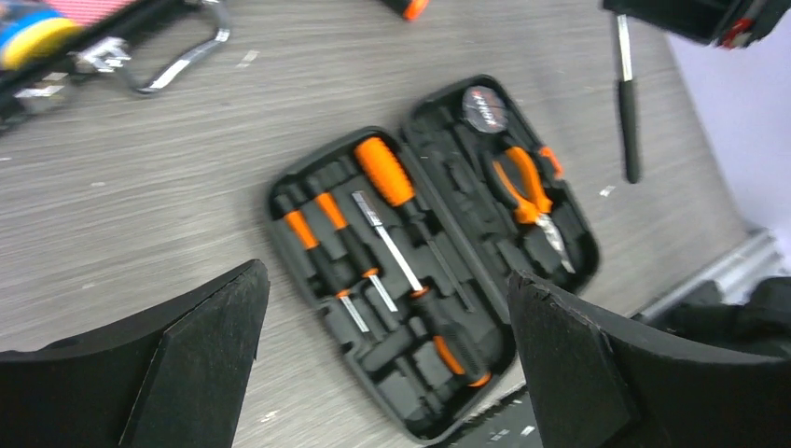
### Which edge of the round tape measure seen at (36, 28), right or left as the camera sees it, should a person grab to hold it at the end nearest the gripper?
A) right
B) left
A) right

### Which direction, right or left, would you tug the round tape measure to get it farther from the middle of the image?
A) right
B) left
B) left

